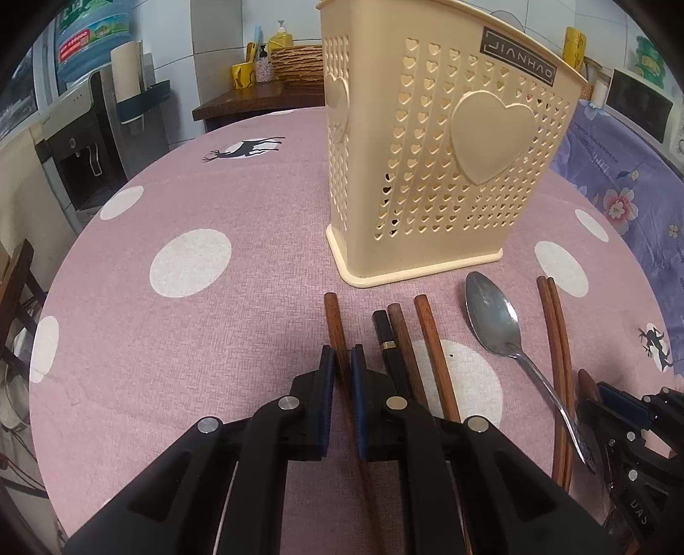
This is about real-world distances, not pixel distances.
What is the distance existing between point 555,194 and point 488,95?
33.0cm

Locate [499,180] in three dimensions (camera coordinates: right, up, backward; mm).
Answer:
(86, 58, -116)

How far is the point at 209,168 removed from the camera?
10.21 inches

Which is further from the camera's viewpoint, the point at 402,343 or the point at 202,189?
the point at 202,189

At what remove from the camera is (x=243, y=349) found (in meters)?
0.130

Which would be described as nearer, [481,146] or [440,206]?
[481,146]

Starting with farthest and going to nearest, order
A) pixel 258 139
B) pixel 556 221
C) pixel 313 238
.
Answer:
1. pixel 258 139
2. pixel 556 221
3. pixel 313 238

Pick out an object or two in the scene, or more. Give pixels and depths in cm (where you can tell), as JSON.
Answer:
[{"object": "woven basket", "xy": [295, 64], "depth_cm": 50.5}, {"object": "pink polka-dot cloth", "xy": [214, 342], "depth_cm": 13.2}, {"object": "steel spoon", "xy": [492, 316], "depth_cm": 13.2}, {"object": "water dispenser", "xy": [81, 150]}, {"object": "black chopstick", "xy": [385, 337], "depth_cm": 13.0}, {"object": "cream perforated utensil holder", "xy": [440, 162], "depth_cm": 10.0}]

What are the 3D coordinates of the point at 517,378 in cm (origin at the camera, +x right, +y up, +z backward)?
(10.2, -5.4, -12.1)

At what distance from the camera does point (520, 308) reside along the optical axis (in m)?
0.152

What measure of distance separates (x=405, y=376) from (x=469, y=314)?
5.4 cm

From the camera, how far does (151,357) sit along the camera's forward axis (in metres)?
0.121

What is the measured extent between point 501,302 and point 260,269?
0.503ft

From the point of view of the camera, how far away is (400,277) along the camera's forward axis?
15.9 cm

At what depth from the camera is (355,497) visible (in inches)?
3.44

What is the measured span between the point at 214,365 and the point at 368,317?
8.9cm

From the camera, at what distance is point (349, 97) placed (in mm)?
79

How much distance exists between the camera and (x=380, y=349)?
0.134 meters
